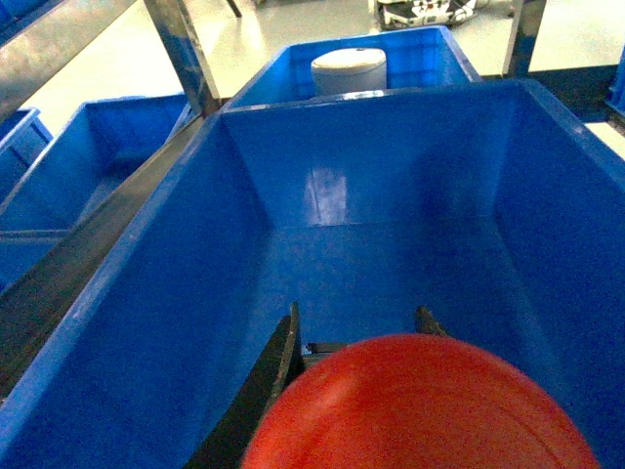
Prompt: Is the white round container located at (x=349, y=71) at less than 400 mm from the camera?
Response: no

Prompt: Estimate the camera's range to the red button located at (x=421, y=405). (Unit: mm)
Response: 60

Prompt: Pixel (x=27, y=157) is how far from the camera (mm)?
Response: 1049

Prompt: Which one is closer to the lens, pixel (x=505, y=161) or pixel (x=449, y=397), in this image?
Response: pixel (x=449, y=397)

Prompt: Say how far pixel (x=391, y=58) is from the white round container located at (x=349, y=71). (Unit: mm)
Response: 138

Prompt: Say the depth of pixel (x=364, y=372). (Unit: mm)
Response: 65

